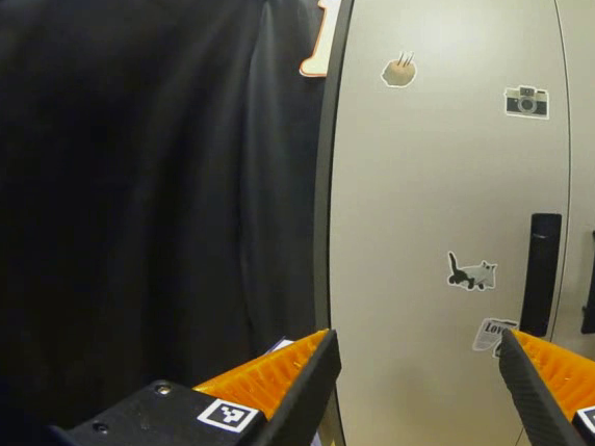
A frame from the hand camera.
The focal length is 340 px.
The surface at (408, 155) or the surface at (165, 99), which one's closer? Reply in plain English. Checking the surface at (165, 99) against the surface at (408, 155), the one with less depth is the surface at (408, 155).
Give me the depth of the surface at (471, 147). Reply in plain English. The z-distance from the camera to the surface at (471, 147) is 28.7 centimeters.
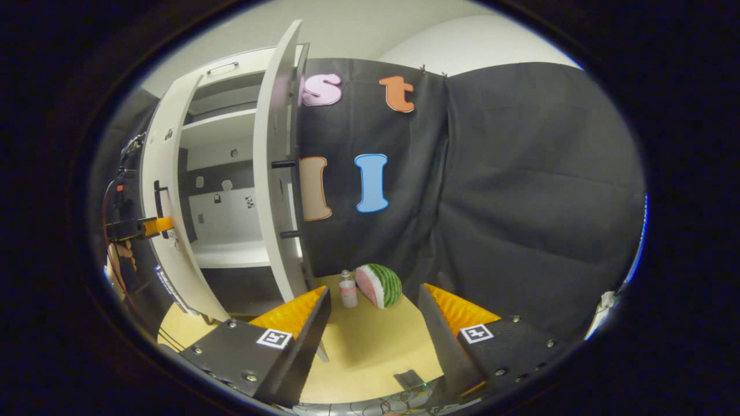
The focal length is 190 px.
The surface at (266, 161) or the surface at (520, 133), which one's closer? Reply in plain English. Checking the surface at (520, 133) against the surface at (266, 161), the one with less depth is the surface at (266, 161).
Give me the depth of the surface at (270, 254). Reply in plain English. The z-distance from the camera to the surface at (270, 254) is 19.1 centimeters.
